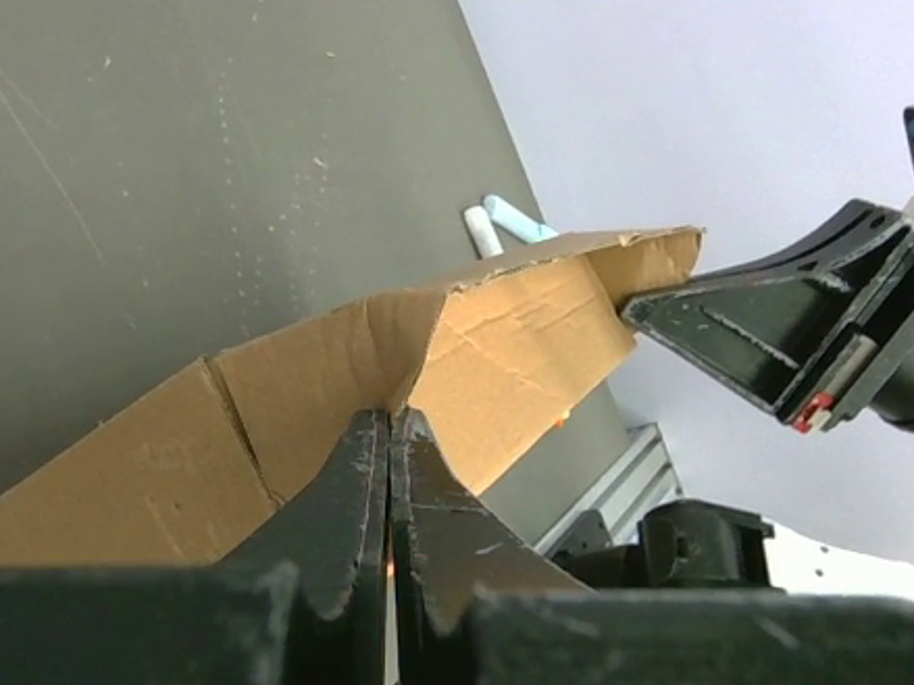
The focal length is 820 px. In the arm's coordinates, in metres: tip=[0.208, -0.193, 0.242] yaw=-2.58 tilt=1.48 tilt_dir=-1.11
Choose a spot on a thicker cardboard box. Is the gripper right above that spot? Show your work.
Thicker cardboard box: pixel (200, 498)
Going straight down, the gripper lands at: (256, 476)
Offset right in the picture: about -0.002 m
Offset up in the picture: about -0.002 m
Picture right, in the arm's axes = (cos(yaw), sin(yaw)) = (cos(-2.58), sin(-2.58)) = (-0.846, -0.533)
Picture up, in the arm's axes = (-sin(yaw), cos(yaw)) = (0.533, -0.846)
Move = offset right * picture right + offset up * picture up = -0.002 * (-0.846, -0.533) + (-0.002) * (0.533, -0.846) = (0.001, 0.003) m
Goal = tip + move = (0.208, -0.193) + (0.001, 0.003) = (0.209, -0.190) m
Distance to move = sqrt(0.001^2 + 0.003^2) = 0.003 m
Lined up (within 0.02 m)? 0.003 < 0.02, so yes
